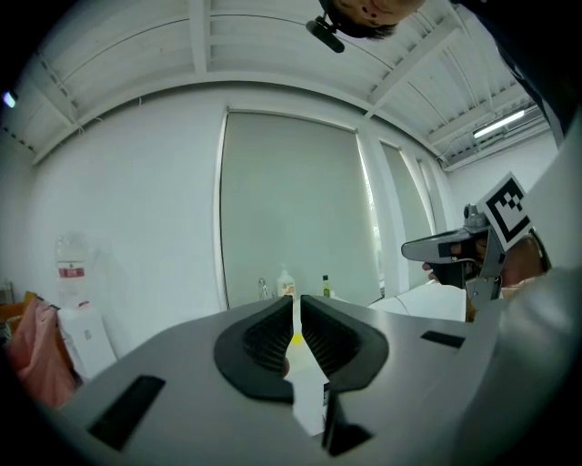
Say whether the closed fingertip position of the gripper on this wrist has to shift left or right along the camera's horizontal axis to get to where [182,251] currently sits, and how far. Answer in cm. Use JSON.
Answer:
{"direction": "left", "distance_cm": 65.5}

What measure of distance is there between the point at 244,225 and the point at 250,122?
103.4cm

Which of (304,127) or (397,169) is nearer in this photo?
(304,127)

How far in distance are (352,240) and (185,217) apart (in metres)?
1.329

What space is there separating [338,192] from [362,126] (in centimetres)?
124.2

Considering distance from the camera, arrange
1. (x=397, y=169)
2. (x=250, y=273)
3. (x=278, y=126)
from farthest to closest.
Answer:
(x=397, y=169) > (x=278, y=126) > (x=250, y=273)

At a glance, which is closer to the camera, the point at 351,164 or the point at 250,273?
the point at 250,273

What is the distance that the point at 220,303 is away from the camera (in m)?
0.725

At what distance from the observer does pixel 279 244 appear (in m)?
1.014

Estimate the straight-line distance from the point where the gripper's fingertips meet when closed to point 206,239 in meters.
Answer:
0.806

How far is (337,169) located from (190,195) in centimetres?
133.8

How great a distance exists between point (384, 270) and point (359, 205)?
76.7 cm

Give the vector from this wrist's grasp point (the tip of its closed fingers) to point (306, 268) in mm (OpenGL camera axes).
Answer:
(101, -246, -937)

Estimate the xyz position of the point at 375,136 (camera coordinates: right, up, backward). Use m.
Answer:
(1.169, 1.339, -1.556)

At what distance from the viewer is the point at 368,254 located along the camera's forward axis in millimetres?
1274

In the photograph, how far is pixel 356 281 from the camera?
1175 millimetres

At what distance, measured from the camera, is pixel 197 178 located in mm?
755

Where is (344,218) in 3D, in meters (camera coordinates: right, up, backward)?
(0.483, 0.113, -1.245)

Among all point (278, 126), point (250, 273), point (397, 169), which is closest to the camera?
point (250, 273)

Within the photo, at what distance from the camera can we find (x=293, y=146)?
3.976 feet

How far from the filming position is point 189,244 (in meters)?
0.692

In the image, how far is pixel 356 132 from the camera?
1.590 m

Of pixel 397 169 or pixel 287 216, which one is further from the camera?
pixel 397 169

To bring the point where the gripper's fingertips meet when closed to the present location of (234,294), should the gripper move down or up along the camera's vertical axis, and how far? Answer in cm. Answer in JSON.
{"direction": "down", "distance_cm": 38.6}

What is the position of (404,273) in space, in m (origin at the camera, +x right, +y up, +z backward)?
(1.204, -0.463, -1.212)

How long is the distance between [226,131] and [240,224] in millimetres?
891

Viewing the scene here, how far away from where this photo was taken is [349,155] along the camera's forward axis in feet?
4.768
